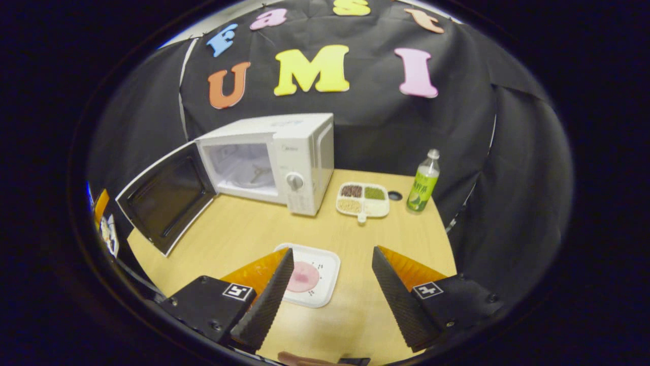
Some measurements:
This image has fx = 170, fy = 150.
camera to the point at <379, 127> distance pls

26.2 inches

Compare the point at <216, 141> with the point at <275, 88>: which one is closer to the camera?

the point at <216, 141>

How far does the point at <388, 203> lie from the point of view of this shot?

18.8 inches

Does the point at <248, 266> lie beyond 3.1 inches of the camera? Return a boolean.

true

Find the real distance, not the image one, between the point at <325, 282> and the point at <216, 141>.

19.6 inches

